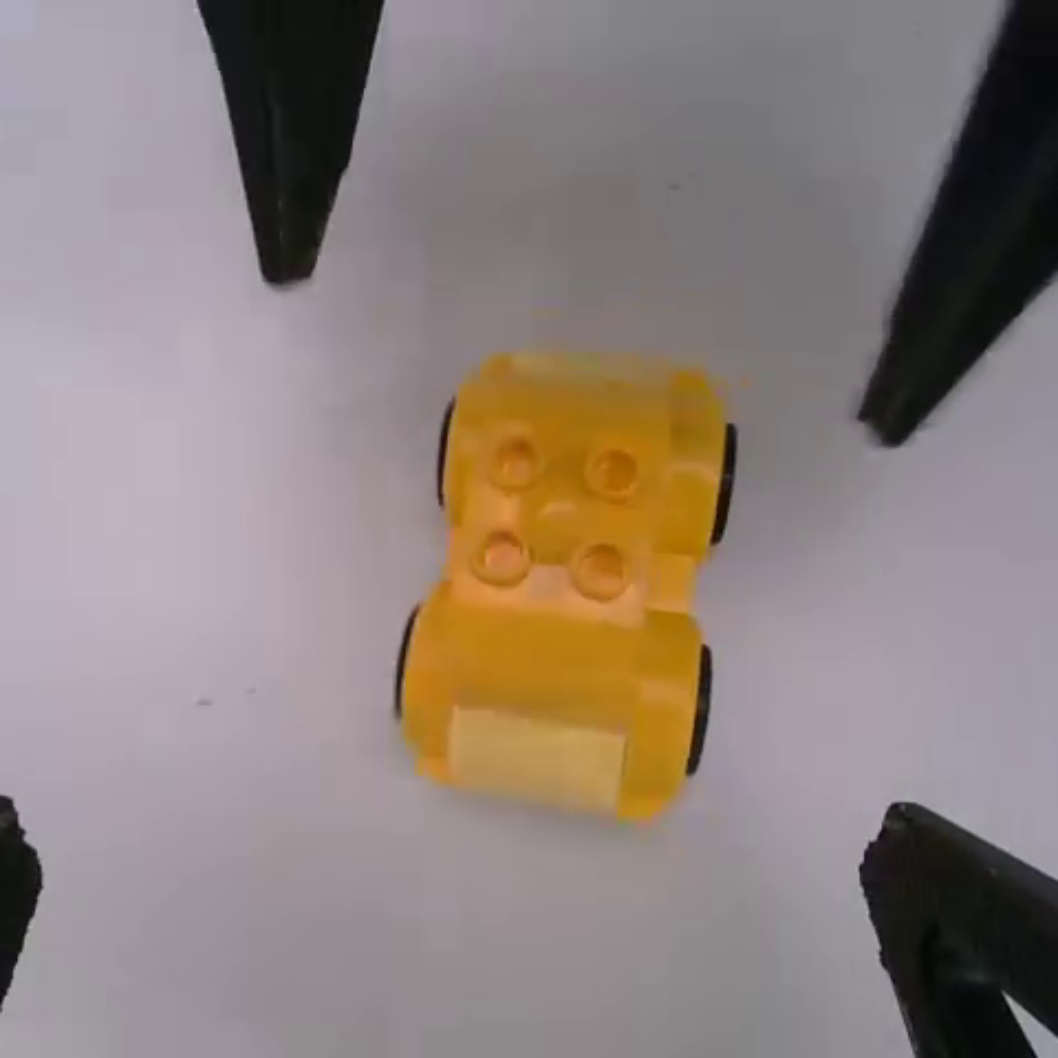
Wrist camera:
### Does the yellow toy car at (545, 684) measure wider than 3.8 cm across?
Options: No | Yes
Yes

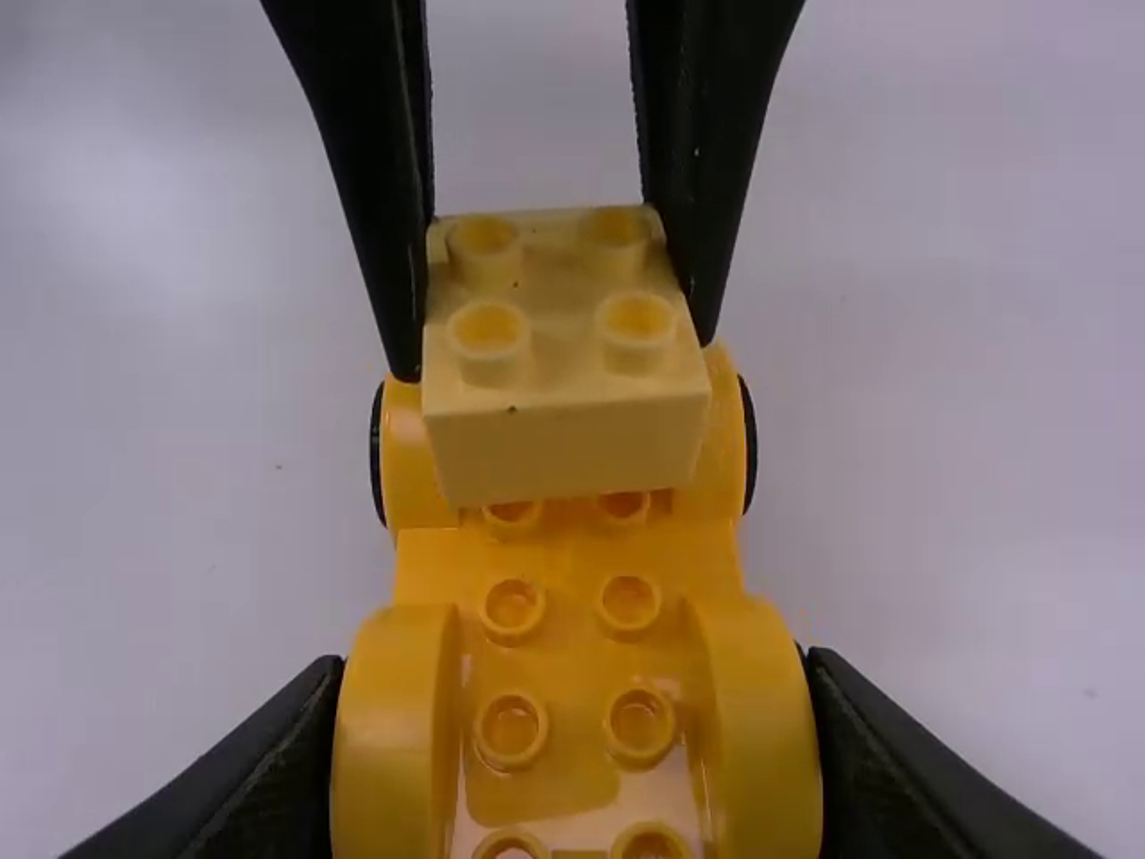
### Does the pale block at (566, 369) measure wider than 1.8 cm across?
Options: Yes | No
Yes

